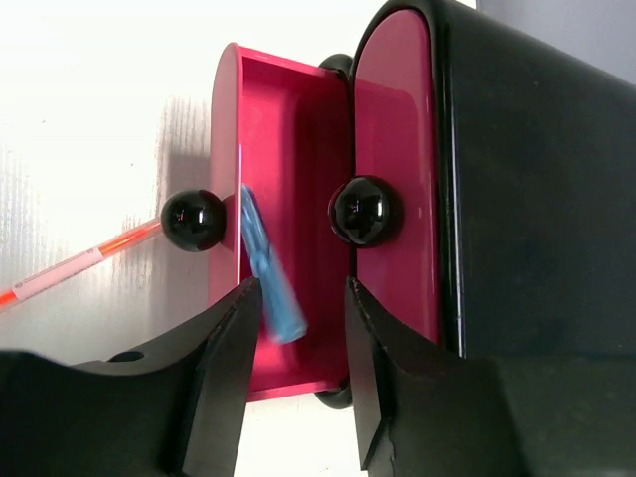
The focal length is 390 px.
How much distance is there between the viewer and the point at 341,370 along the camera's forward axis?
20.9 centimetres

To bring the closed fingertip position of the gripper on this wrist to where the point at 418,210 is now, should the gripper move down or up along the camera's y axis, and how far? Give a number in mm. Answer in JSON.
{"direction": "up", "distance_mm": 30}

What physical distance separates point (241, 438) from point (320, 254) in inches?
6.16

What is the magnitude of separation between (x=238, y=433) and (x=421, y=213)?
0.099 meters

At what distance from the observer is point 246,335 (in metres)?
0.122

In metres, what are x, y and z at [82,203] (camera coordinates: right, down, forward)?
(-0.148, -0.026, 0.243)

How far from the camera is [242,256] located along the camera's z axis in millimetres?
186

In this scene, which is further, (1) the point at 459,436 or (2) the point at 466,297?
(2) the point at 466,297

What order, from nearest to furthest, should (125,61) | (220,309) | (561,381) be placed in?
1. (561,381)
2. (220,309)
3. (125,61)

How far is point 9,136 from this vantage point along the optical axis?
0.743 ft

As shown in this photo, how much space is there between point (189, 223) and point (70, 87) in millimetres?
151

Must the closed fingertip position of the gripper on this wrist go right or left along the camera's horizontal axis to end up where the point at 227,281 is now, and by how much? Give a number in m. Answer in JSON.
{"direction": "left", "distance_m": 0.035}

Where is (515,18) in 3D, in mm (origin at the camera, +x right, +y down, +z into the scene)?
(224, -257, 437)

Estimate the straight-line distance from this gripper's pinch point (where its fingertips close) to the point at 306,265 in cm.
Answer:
7.8

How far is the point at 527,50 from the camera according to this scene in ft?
0.561

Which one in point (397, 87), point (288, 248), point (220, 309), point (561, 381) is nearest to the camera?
point (561, 381)

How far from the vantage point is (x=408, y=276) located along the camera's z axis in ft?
0.505

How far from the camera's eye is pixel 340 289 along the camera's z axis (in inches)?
9.20

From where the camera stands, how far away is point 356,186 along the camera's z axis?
15.8 cm

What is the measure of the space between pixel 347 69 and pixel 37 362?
203 mm

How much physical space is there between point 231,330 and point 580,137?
0.619 ft

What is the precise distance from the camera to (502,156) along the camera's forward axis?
158 mm

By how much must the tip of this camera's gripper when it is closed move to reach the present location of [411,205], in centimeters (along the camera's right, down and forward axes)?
(4.3, -3.2, 0.4)

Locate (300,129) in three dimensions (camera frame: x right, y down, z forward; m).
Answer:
(-0.010, -0.068, 0.230)

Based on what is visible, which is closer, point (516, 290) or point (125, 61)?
point (516, 290)

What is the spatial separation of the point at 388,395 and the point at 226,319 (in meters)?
0.051

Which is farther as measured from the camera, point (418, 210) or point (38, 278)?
point (38, 278)
